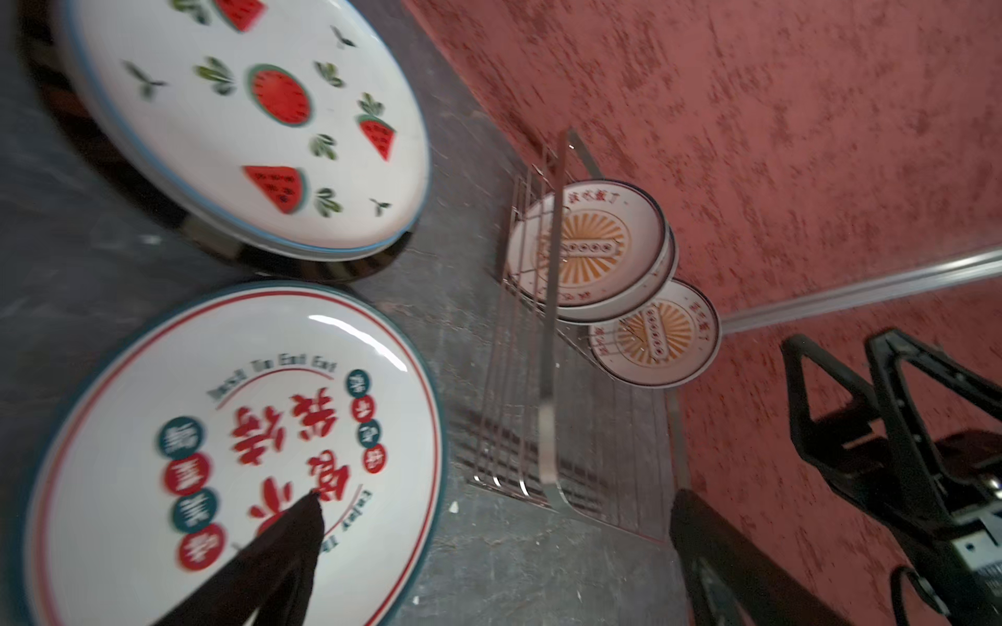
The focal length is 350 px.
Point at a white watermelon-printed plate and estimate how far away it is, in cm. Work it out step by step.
Position in the image: (255, 103)
Edges: (104, 130), (425, 130)
Apparent size = 425 - 104 = 321 px
Actual size ≈ 20.3 cm
Distance from the camera = focal length · actual size / apparent size = 350 · 20.3 / 321 = 22.1 cm
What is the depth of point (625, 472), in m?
0.56
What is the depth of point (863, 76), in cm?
43.0
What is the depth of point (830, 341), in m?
0.72
